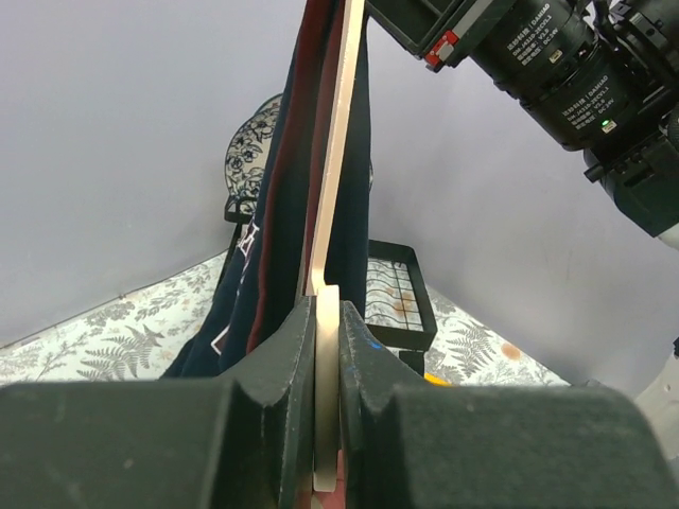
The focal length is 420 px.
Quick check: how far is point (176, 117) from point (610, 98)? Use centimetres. Measured in 3D, the distance from point (176, 117) to point (610, 98) is 60.9 centimetres.
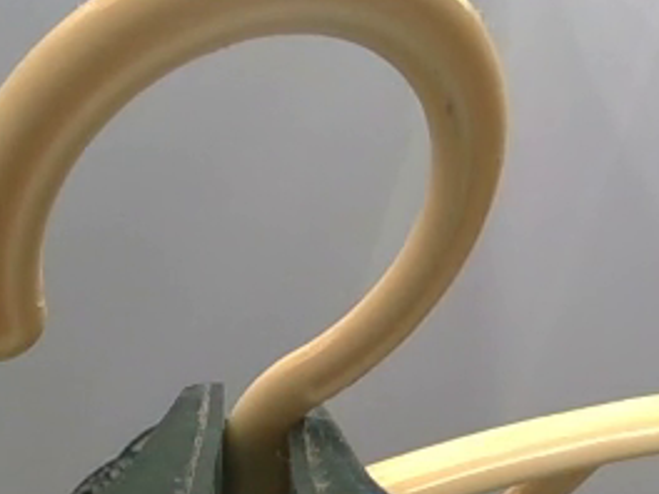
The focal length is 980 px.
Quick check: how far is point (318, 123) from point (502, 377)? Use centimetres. Measured in 3D, the distance from point (318, 123) to point (502, 377) is 32.1 centimetres.
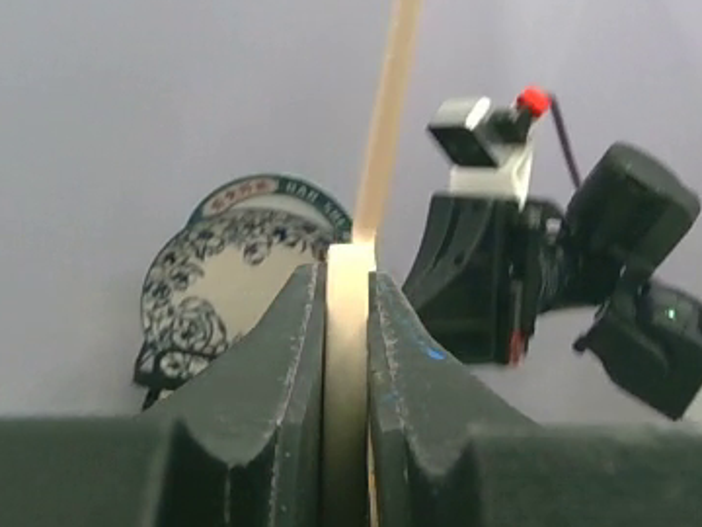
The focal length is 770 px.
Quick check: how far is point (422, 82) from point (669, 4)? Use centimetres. Measured in 3D, the distance from point (422, 82) to point (669, 4) is 32.7 centimetres.
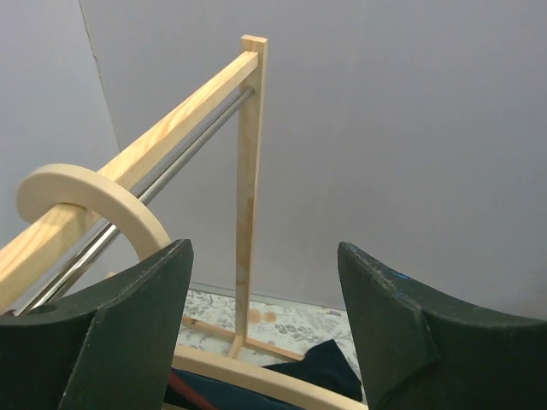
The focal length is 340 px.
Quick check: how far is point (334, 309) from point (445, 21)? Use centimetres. Measured in 3D, the distance from point (334, 309) to point (445, 21) is 60.6 centimetres.
